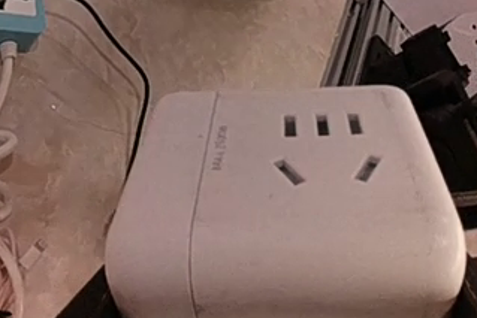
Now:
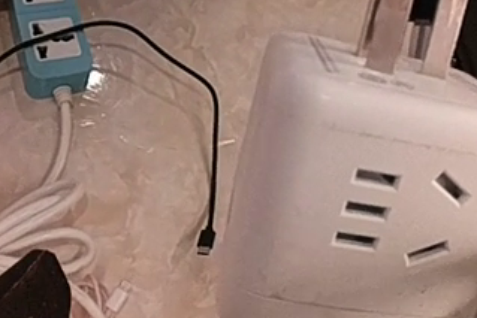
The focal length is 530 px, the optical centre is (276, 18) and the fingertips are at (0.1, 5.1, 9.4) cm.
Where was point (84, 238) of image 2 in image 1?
[6, 192]
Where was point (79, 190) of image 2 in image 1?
[11, 144]
